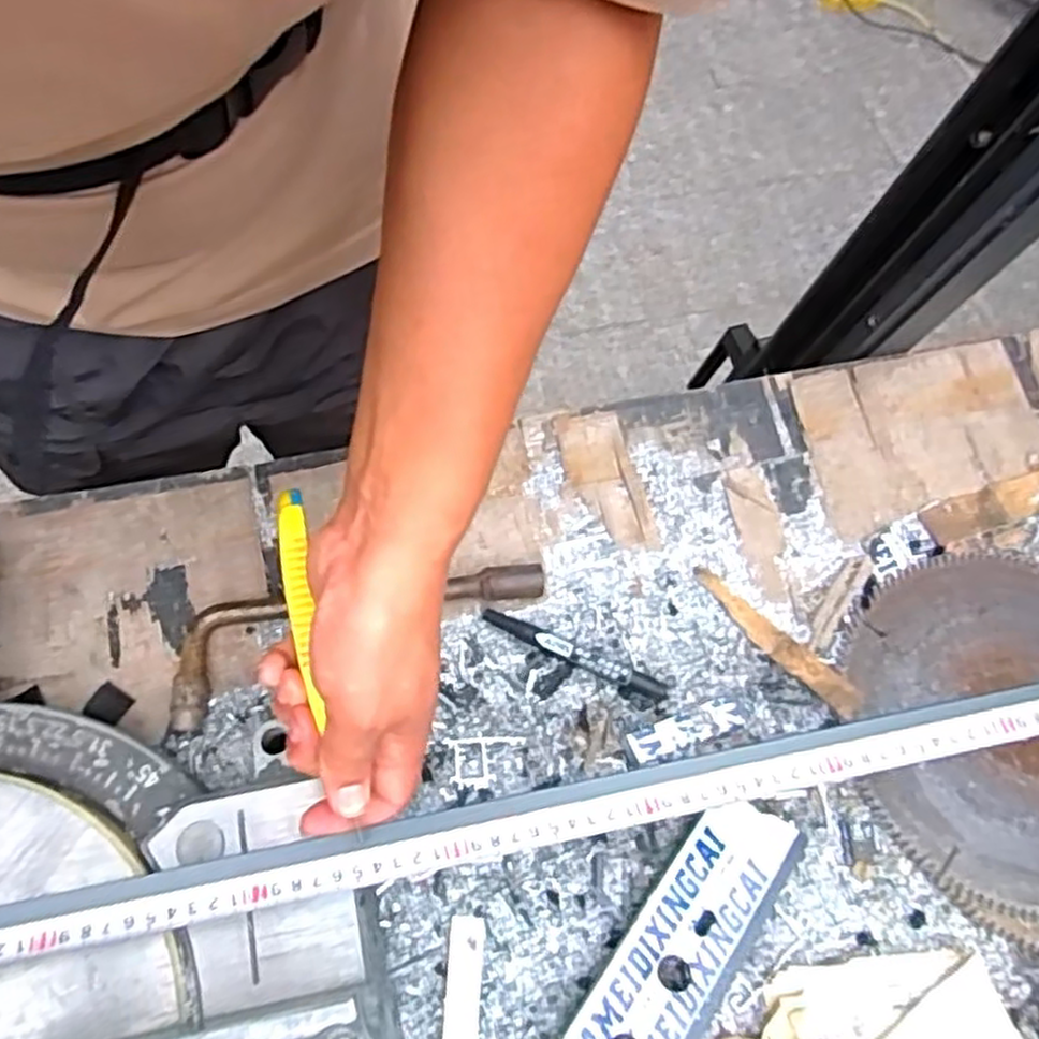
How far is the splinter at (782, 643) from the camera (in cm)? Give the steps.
Edges: (694, 571), (858, 711)
Physical size parallel to the image plane ~ 15.2 cm
Size in the image = sqrt((858 - 694)**2 + (711 - 571)**2) = 216 px
Focal length ~ 820 px
Depth = focal length * physical size / size in the image = 820 * 15.2 / 216 = 57.7 cm
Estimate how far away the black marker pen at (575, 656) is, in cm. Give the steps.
Edges: (482, 614), (666, 697)
Physical size parallel to the image plane ~ 13.8 cm
Size in the image = sqrt((666 - 482)**2 + (697 - 614)**2) = 202 px
Depth = focal length * physical size / size in the image = 820 * 13.8 / 202 = 56.0 cm
